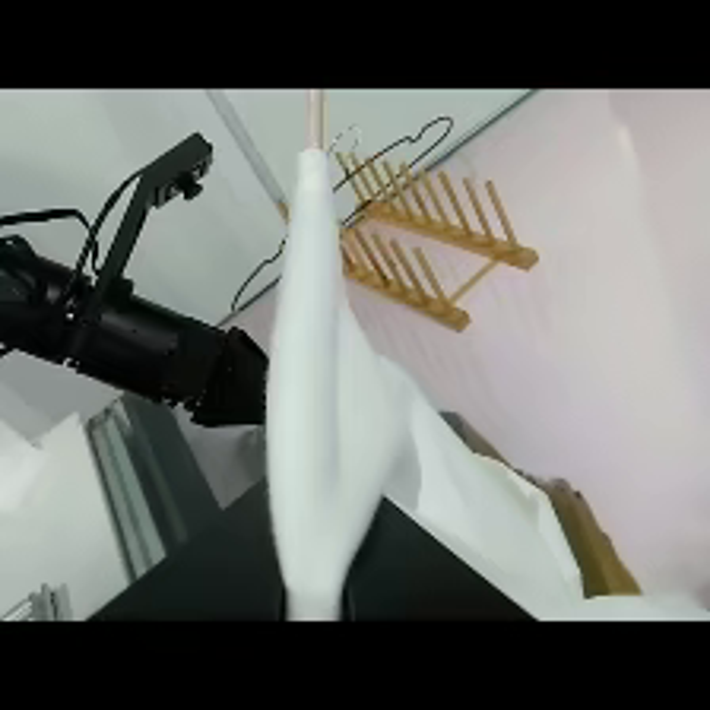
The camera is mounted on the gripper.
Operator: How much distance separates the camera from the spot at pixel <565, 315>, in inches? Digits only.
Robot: 29.0
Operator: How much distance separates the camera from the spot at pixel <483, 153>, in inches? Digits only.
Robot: 43.6
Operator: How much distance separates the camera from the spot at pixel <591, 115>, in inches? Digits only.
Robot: 40.3
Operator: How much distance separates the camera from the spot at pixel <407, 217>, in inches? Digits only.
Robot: 41.7
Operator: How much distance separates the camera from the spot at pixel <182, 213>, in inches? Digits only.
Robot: 42.4
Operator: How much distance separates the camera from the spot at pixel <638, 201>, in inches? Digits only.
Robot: 32.2
